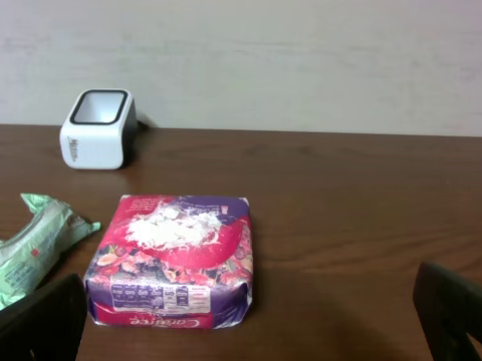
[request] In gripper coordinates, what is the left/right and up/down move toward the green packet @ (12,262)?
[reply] left 19.3 centimeters / down 10.4 centimeters
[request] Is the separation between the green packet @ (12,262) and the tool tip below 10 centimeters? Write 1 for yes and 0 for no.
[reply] 0
